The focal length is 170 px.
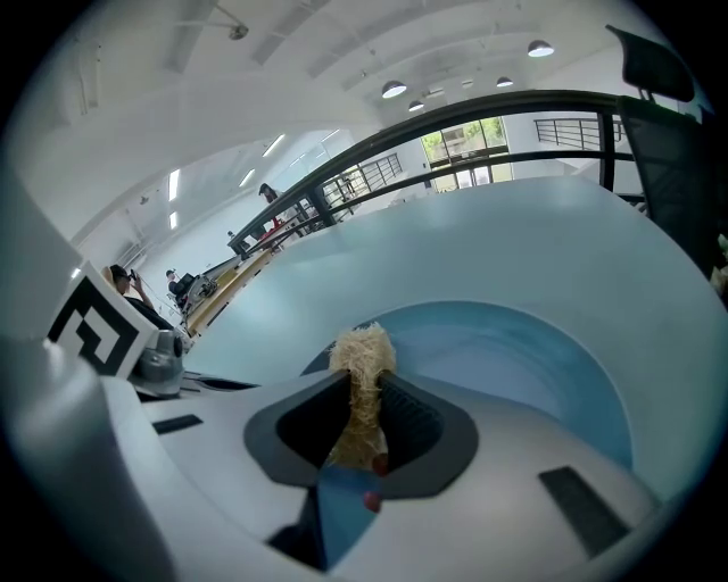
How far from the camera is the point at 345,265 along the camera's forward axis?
36.7cm

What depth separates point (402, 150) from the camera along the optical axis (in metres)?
5.056

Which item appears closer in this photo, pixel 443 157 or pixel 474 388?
pixel 474 388

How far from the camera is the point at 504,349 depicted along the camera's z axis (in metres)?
0.102

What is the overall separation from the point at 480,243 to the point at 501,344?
0.178 metres

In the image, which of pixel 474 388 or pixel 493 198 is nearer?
pixel 474 388

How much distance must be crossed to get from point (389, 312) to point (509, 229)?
25.0cm

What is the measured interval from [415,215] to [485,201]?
0.567 feet

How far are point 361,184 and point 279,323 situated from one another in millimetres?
4937

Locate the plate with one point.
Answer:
(535, 354)

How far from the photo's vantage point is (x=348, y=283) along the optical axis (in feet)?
1.001

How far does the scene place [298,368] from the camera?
0.648 ft

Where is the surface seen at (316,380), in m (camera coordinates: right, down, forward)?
(-0.026, 0.054, 0.085)

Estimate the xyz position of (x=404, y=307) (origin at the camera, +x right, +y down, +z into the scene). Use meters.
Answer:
(0.037, 0.022, 0.152)

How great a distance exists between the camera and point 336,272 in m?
0.362

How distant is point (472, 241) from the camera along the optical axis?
0.787 ft

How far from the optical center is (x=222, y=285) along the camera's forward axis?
1.054 meters

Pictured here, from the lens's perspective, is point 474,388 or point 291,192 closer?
point 474,388
